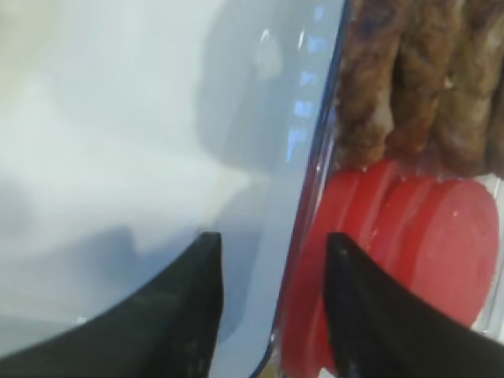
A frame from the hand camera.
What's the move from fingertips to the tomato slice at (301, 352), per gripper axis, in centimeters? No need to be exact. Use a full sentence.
Getting the fingertips onto the tomato slice at (301, 352) requires moving 1cm right, 3cm down and 0cm forward.
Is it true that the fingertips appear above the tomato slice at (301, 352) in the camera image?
Yes.
